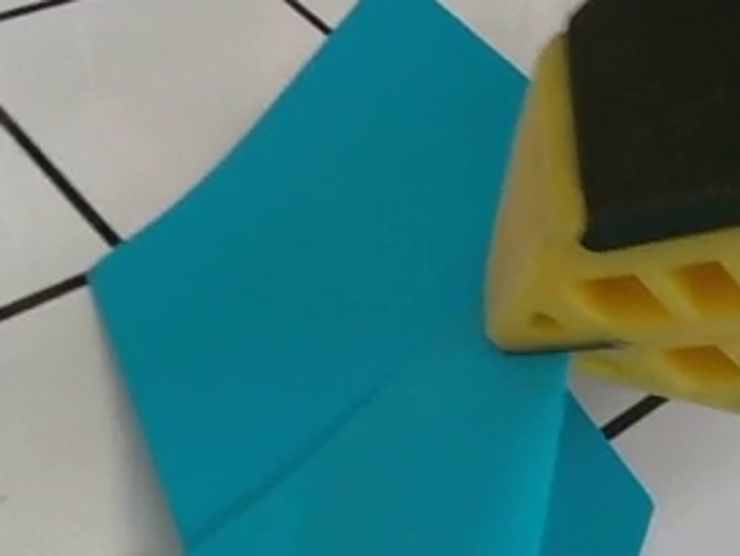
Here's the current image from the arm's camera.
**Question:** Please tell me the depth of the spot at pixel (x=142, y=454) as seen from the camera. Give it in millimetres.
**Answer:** 215

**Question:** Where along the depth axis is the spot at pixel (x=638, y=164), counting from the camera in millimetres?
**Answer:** 116

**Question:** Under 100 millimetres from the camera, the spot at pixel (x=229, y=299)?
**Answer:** no

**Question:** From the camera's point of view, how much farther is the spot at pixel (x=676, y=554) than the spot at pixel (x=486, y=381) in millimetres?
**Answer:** 63

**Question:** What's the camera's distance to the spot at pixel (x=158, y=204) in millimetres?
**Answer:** 268

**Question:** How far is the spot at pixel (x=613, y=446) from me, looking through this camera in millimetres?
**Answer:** 233

